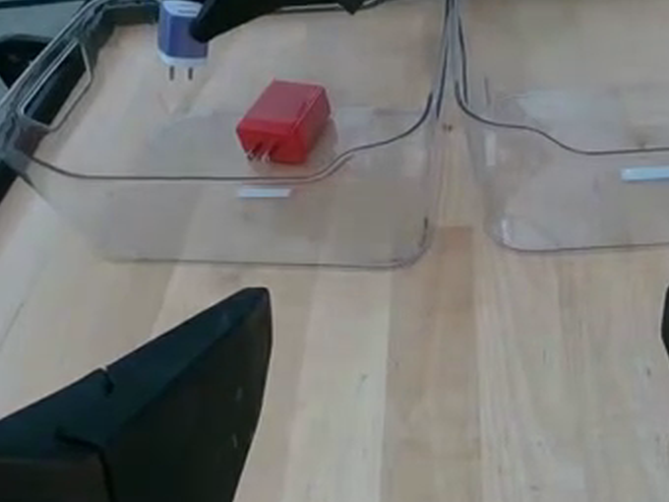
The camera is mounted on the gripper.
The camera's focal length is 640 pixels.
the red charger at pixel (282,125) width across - 0.064 m.
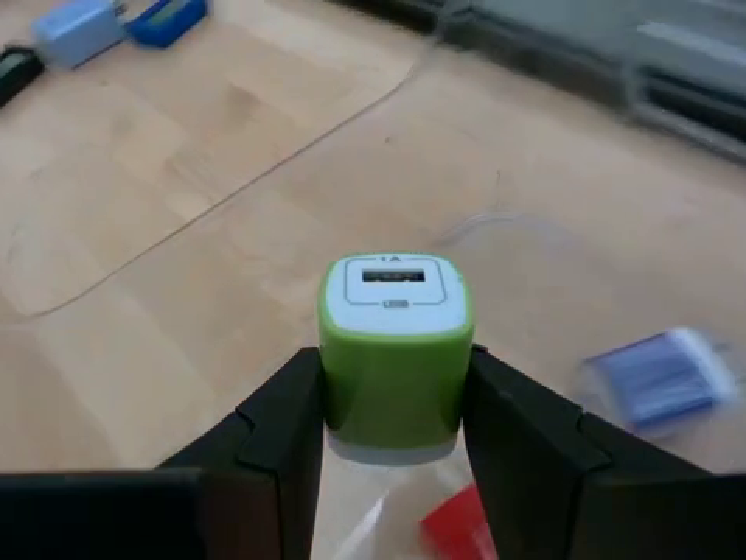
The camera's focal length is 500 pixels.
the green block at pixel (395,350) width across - 0.027 m.
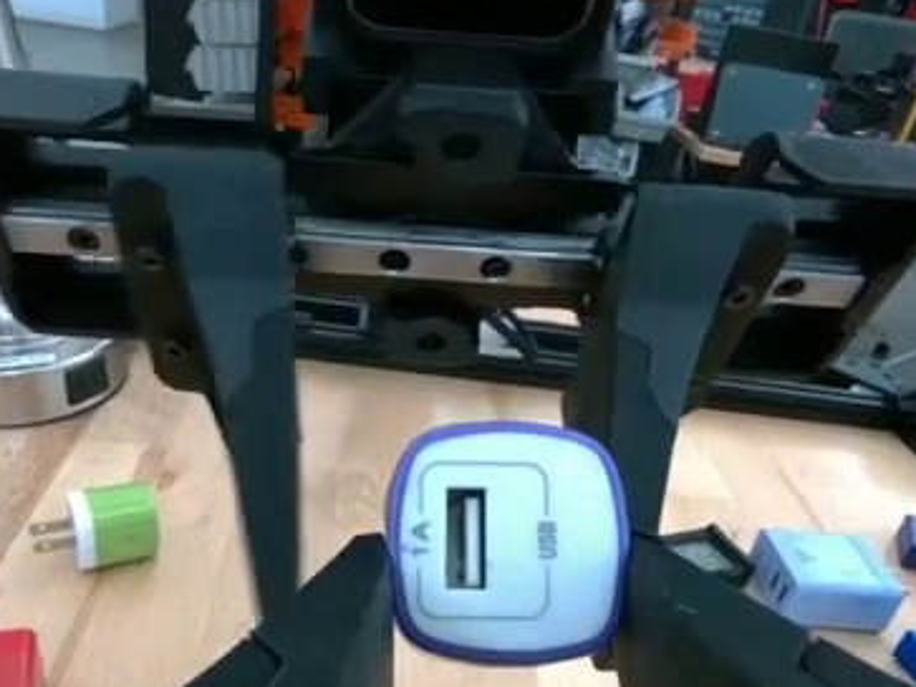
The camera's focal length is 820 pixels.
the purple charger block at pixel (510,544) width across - 0.029 m.
